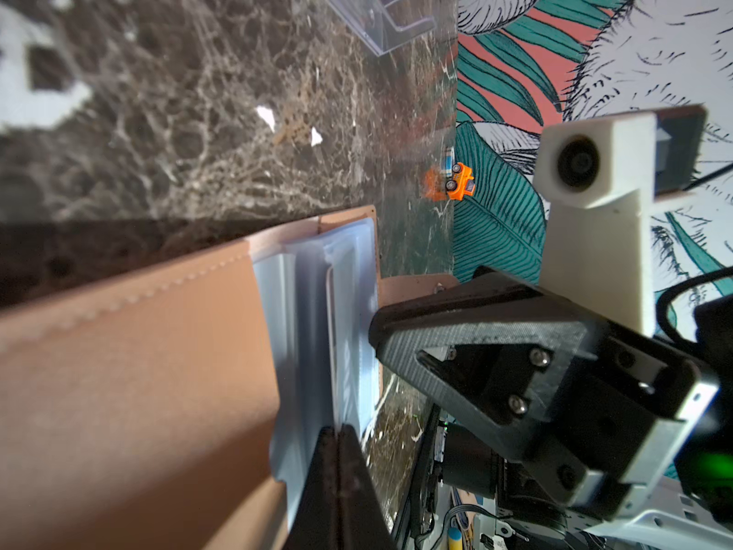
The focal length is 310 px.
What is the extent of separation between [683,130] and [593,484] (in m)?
0.13

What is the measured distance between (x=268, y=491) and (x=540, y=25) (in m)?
0.69

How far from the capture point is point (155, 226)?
57 mm

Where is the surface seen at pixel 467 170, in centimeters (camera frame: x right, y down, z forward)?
(13.5, -13.5, 43.5)

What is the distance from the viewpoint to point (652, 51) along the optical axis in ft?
1.60

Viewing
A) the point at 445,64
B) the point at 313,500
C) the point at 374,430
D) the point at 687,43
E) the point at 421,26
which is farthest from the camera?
the point at 687,43

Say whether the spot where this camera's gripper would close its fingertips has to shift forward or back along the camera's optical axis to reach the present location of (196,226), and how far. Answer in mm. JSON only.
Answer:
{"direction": "back", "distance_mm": 30}

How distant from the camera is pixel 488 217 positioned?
1.988 ft

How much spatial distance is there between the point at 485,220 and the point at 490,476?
407 mm

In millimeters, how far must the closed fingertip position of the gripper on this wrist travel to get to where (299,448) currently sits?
14

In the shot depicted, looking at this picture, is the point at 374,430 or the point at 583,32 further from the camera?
the point at 583,32

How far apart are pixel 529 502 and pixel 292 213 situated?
0.36m

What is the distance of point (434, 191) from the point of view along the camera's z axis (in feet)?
1.18

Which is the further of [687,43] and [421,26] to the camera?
[687,43]

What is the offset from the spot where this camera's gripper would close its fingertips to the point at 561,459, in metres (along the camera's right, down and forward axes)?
(0.086, 0.020, 0.037)

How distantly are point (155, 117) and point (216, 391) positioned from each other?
0.180 feet

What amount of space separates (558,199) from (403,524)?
10.97 inches

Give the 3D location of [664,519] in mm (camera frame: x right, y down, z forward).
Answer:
(251, 195, 296)

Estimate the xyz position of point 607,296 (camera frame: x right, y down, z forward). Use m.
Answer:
(0.102, 0.008, 0.143)

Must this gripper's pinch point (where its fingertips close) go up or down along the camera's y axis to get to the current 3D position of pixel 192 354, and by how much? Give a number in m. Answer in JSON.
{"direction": "up", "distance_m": 0.033}

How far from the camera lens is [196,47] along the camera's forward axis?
0.06 m

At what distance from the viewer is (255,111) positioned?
0.08 meters

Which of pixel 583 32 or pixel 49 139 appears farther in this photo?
pixel 583 32

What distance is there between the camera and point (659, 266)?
53.6 centimetres

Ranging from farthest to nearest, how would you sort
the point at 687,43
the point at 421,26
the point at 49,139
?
the point at 687,43 → the point at 421,26 → the point at 49,139

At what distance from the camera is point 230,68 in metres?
0.07

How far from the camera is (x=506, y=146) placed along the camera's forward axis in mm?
574
